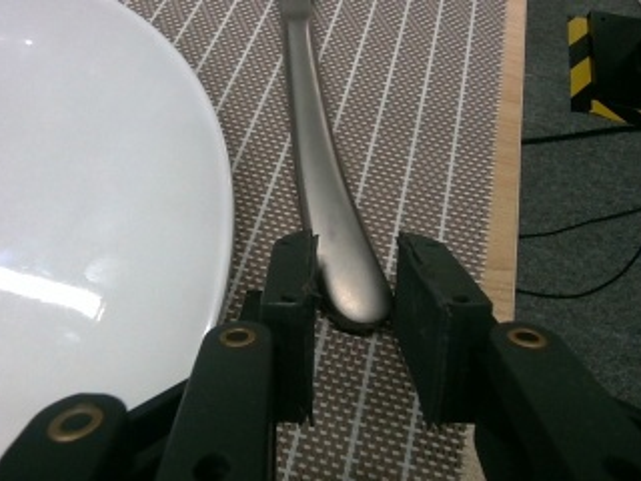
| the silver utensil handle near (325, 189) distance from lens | 4.3 inches |
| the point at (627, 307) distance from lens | 30.2 inches |
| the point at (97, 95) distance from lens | 5.1 inches |
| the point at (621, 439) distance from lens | 1.9 inches |
